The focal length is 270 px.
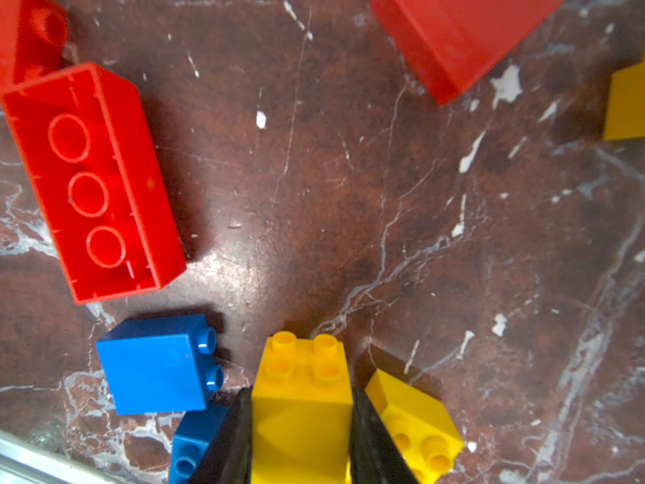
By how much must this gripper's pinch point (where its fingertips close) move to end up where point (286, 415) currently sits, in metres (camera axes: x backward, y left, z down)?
(0.010, 0.001, -0.001)

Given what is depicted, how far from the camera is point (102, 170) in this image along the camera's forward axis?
80 millimetres

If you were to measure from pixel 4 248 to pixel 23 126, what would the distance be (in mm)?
66

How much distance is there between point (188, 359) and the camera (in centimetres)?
9.9

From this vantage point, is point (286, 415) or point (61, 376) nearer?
point (286, 415)

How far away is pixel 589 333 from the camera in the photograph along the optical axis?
0.116 m

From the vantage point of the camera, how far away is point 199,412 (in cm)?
11.4

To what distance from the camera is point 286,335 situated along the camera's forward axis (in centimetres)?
10.5

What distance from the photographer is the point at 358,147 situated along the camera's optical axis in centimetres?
9.9

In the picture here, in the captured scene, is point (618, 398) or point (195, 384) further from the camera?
point (618, 398)

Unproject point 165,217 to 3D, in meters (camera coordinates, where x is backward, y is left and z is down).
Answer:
(-0.092, 0.056, -0.008)

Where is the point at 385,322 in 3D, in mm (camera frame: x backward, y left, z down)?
(-114, -25, 31)

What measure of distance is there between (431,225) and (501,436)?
95mm

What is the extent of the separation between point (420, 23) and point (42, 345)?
0.190 metres

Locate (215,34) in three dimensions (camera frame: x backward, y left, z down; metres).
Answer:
(-0.090, 0.037, -0.066)

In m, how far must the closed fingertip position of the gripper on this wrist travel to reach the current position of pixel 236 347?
0.036

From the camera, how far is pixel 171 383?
0.333 ft

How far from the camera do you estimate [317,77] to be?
0.309 feet

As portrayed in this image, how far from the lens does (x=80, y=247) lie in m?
0.085

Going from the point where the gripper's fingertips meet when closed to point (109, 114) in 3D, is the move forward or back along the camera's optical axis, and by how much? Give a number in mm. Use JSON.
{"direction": "back", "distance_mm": 20}

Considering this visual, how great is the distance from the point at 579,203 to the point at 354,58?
9.3cm

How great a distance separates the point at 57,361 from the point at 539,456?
0.222 m

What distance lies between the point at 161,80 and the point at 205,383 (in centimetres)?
10.9

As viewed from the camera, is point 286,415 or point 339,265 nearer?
point 286,415

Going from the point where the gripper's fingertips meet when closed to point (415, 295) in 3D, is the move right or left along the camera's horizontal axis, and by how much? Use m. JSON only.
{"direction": "right", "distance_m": 0.046}
